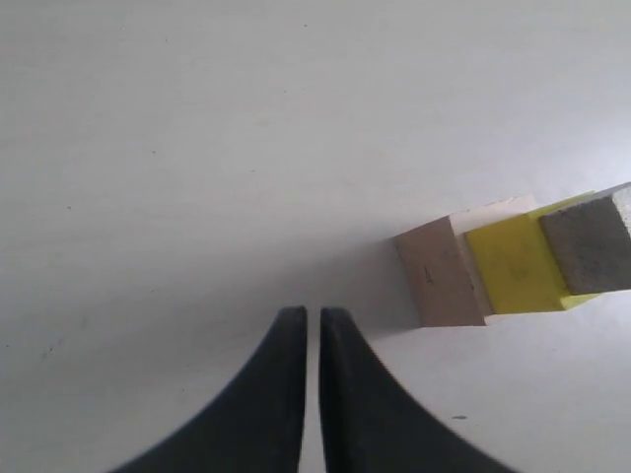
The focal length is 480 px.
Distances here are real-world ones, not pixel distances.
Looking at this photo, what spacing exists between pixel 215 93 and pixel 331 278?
18.0 cm

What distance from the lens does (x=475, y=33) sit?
0.51 m

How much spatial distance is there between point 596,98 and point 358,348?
56.8 centimetres

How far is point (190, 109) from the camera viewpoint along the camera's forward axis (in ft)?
1.28

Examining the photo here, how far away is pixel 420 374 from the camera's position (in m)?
0.40

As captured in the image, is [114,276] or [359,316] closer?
[114,276]

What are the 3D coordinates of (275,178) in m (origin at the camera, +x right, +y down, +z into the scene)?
(-0.032, -0.029, 0.399)

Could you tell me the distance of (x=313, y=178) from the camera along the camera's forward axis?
0.41m

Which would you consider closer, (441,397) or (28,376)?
(28,376)

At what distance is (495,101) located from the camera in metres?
0.50

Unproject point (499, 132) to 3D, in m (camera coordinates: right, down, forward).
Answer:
(0.186, -0.082, 0.489)

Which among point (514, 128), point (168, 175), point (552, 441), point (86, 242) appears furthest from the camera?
point (514, 128)

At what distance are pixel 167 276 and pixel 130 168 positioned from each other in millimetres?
85

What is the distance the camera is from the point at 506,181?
476 millimetres

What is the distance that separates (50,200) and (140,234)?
6.3 cm

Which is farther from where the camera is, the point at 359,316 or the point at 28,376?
the point at 359,316

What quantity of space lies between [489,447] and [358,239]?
20.0 centimetres

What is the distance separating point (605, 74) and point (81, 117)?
551 mm

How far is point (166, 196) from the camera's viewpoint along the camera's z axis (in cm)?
36.7

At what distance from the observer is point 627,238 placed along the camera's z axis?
245 mm

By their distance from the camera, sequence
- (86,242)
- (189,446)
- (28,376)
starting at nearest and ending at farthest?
1. (189,446)
2. (28,376)
3. (86,242)

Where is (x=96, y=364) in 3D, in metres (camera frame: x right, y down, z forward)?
(-0.145, 0.099, 0.325)

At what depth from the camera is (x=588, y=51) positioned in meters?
0.56
